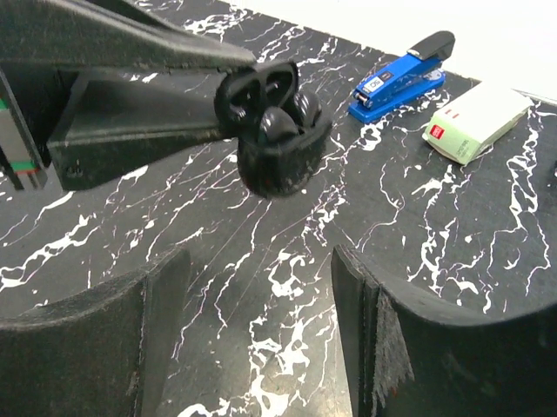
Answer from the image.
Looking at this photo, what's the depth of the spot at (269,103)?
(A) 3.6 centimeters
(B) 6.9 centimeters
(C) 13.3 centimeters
(C)

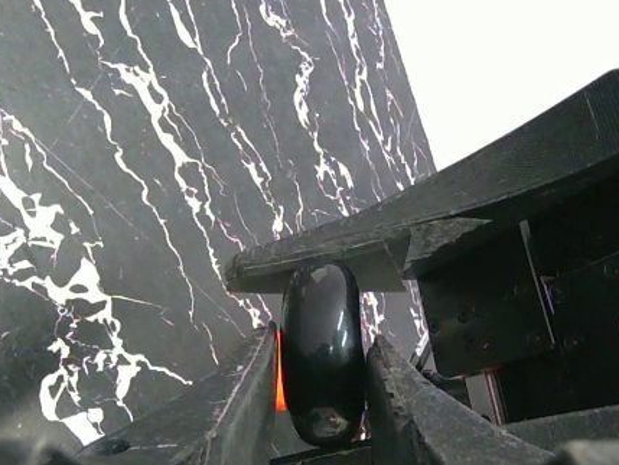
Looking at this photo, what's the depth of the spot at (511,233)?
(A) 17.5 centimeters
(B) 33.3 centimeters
(A)

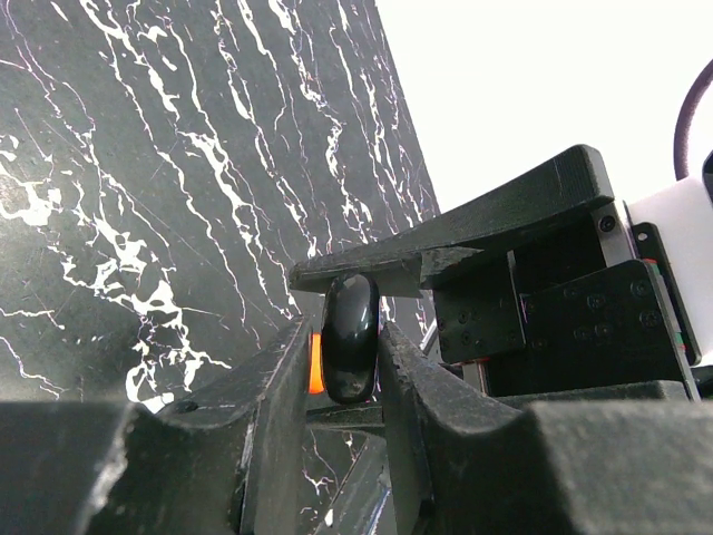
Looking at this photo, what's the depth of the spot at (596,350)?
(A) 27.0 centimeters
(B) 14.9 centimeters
(B)

